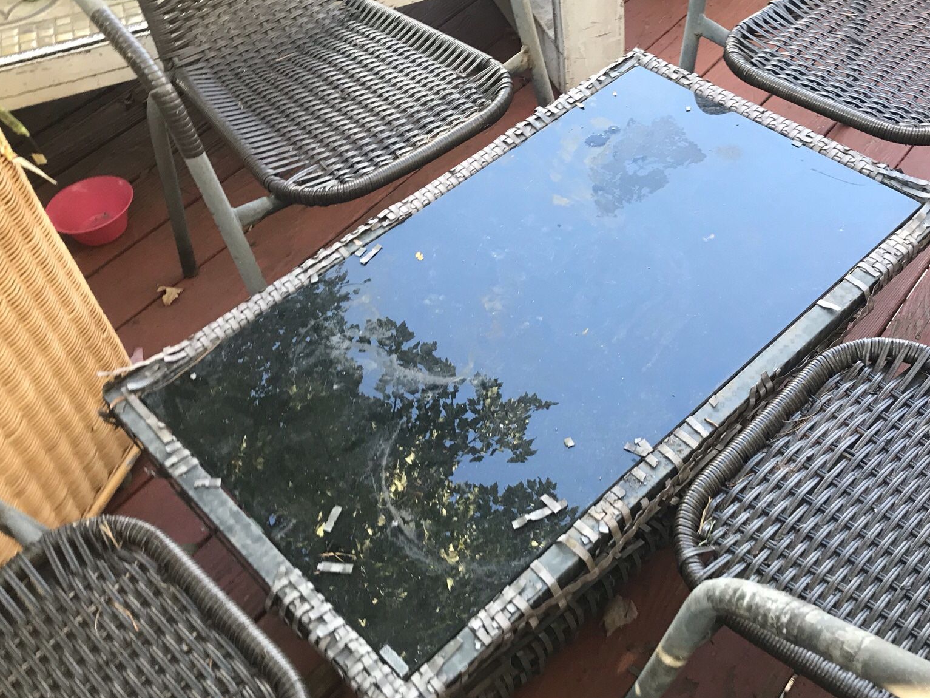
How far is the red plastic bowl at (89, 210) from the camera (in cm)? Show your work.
Opposite edges: (46, 207), (130, 206)
Actual span ≈ 18.2 cm
Apparent span = √((130 − 46)² + (207 − 206)²) = 84 px
Focal length ≈ 870 px
Distance = focal length × actual span / apparent span = 870 × 18.2 / 84 = 188.5 cm
